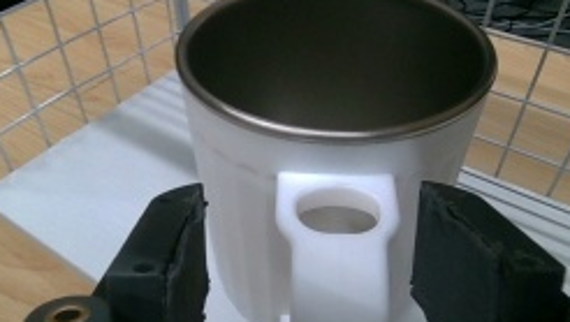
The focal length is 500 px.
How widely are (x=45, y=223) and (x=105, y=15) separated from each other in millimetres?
242

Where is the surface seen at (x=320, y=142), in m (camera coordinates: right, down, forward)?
(0.008, -0.004, 0.114)

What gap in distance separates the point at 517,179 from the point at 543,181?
0.013m

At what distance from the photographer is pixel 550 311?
71 mm

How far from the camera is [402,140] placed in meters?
0.113

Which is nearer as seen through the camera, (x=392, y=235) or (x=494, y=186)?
(x=392, y=235)

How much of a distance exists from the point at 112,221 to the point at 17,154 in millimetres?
96

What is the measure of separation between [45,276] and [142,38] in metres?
0.216

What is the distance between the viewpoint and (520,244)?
76 mm

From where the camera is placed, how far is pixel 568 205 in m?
0.237

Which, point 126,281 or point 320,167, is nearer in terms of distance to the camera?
point 126,281

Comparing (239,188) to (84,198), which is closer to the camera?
(239,188)

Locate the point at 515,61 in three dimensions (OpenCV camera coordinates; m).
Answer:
(0.162, -0.070, 0.362)

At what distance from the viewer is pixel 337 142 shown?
4.48 inches

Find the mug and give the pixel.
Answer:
(337, 126)

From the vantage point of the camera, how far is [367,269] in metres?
0.101

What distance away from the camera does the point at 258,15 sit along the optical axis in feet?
0.568

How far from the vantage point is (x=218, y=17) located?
0.532ft
